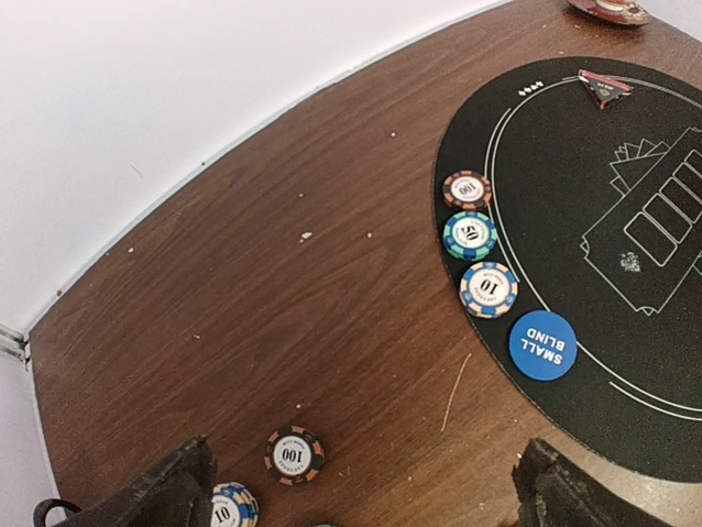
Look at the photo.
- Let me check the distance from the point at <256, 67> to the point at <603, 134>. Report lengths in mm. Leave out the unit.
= 387
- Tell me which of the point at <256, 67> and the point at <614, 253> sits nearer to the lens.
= point at <614, 253>
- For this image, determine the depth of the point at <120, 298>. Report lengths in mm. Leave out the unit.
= 335
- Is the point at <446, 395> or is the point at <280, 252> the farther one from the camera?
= point at <280, 252>
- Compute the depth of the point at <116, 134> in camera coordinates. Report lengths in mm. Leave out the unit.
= 332
